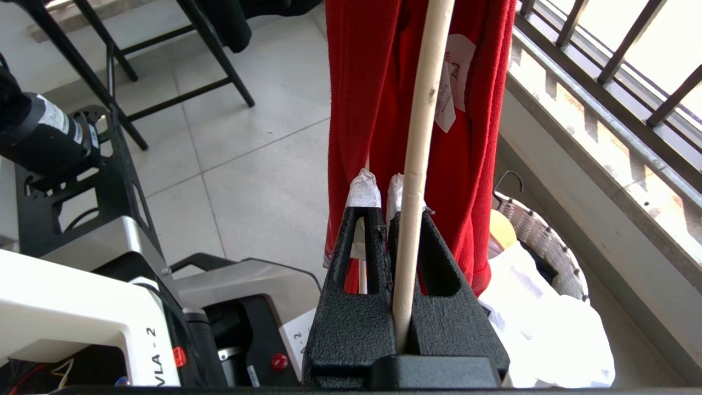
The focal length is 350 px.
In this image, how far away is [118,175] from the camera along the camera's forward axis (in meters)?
0.471

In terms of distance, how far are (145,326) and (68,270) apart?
0.097 meters

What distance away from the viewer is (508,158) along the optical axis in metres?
1.025

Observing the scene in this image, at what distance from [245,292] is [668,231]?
799 mm

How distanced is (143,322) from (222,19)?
49.5cm

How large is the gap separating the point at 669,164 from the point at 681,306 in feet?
0.912

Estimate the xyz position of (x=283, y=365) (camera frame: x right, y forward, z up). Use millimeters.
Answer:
(-126, 629, -304)

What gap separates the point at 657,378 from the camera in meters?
0.757

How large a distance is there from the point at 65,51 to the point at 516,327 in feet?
4.036

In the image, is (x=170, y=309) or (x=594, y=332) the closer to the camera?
(x=170, y=309)

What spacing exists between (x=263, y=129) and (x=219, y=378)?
0.937m

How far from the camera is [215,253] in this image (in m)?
1.032

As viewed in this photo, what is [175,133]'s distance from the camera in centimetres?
127.7

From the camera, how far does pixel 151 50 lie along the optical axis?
4.911 ft

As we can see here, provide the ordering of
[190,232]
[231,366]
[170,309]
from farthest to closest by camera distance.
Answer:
[190,232] → [231,366] → [170,309]

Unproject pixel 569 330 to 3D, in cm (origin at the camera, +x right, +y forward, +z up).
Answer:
(30.8, 49.5, -19.1)

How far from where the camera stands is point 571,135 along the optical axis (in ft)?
2.432

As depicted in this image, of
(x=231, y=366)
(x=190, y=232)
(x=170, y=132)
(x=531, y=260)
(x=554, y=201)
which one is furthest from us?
(x=170, y=132)

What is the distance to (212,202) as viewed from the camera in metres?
1.119

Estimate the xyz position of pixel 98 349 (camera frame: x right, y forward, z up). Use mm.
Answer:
(-285, 388, -171)

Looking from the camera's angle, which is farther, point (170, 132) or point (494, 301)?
point (170, 132)

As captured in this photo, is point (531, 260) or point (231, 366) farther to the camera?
point (231, 366)

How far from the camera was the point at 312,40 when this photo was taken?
1.447 metres
